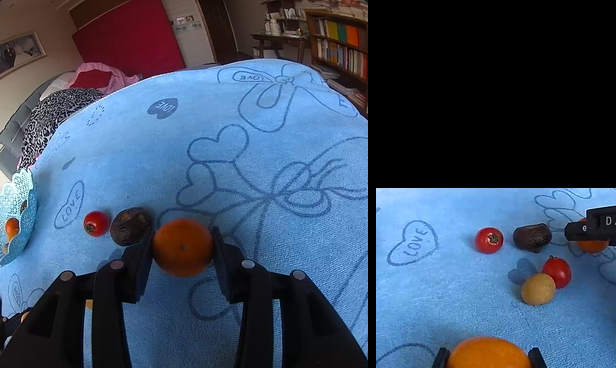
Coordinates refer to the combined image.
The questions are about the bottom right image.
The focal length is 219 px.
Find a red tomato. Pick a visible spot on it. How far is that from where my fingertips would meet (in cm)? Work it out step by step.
Where the fingertips would meet: at (487, 355), depth ~ 13.1 cm
Red tomato: at (488, 239), depth ~ 20.8 cm
Forward = object depth - fingertip depth = 20.8 - 13.1 = 7.7 cm
Right of the fingertips ~ 0.1 cm
Down from the fingertips ~ -9.3 cm
Straight-line distance = sqrt(forward**2 + right**2 + down**2) = sqrt(7.7**2 + 0.1**2 + (-9.3)**2) = 12.1 cm
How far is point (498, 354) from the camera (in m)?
0.10
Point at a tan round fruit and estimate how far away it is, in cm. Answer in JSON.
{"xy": [538, 288], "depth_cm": 16.7}
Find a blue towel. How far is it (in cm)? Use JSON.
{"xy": [436, 195], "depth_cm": 31.3}
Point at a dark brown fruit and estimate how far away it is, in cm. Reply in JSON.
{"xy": [531, 238], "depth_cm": 21.0}
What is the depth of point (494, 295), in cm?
18.6
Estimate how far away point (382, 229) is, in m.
0.25
